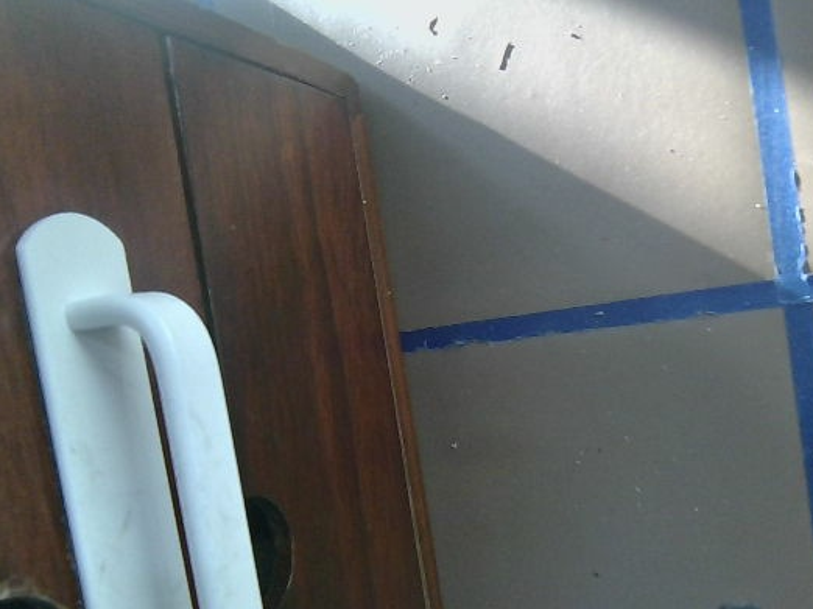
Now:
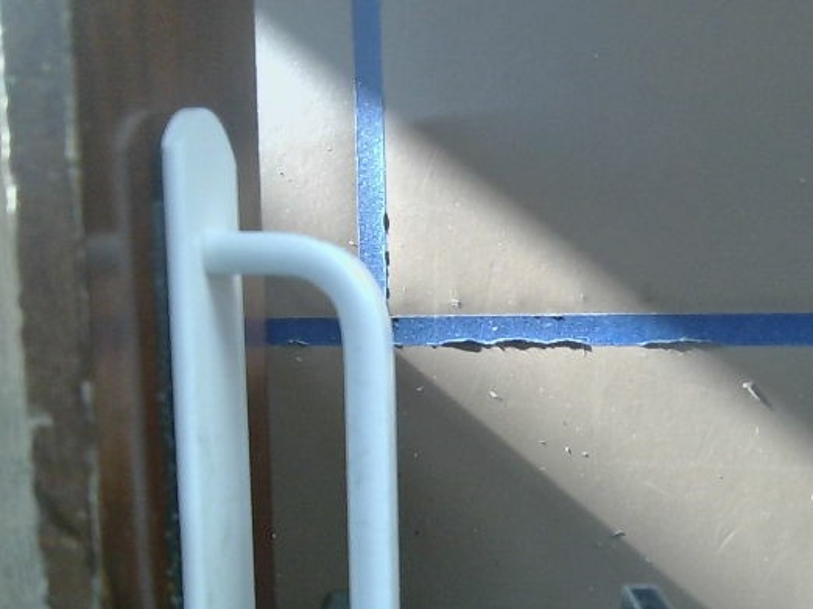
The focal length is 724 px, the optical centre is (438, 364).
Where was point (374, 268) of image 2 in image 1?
[786, 227]
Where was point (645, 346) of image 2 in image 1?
out of view
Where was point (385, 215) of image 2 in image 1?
[795, 173]
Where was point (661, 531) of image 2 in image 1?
out of view
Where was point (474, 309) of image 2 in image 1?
out of view
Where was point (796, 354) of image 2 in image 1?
out of view
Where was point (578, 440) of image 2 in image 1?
out of view
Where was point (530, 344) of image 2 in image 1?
out of view
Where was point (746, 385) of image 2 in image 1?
out of view
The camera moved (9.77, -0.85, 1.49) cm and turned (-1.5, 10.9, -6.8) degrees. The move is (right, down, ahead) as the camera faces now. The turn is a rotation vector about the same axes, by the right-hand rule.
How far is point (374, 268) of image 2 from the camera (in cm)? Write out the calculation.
Match in image 1: (786, 227)
Lens distortion: small
Corrected for the turn = (786, 227) rotated by (1.5, -10.9, 6.8) degrees = (644, 249)
Parallax in x = 644 - 374 = 270 px
Pixels from centre = 644 - 438 = 206 px
Depth = (focal length * move right - pixels from centre * move ahead) / parallax = (724 * 9.77 - 206 * 1.49) / 270 = (7073.48 - 306.94) / 270 = 6766.54 / 270 = 25.1 cm
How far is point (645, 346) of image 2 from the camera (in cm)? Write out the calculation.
Match in image 1: out of view, so can't triangulate
Depth by eye: about 22.8 cm
